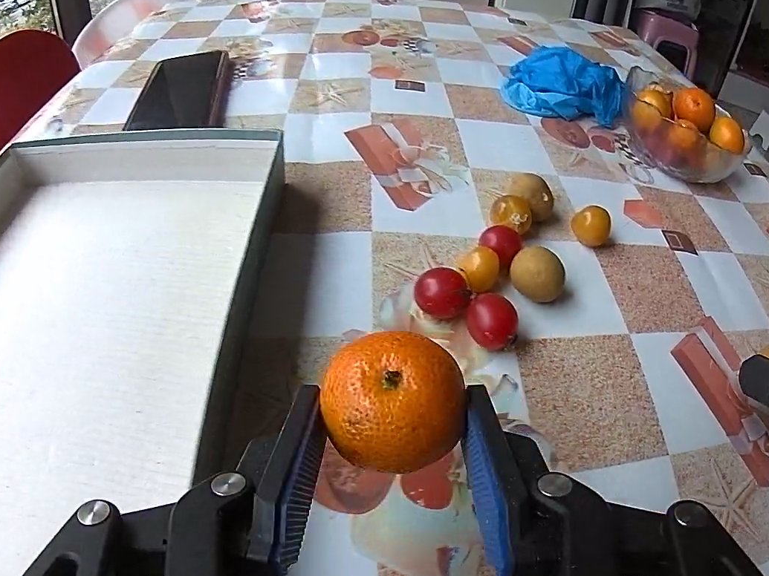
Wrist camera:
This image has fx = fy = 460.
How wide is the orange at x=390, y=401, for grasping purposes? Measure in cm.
Around 3.6 cm.
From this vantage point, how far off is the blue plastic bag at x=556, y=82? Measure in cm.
Around 34.9 cm.
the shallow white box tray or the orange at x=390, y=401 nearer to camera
The orange.
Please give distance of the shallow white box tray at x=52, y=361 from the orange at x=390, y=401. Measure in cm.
Around 17.1 cm.
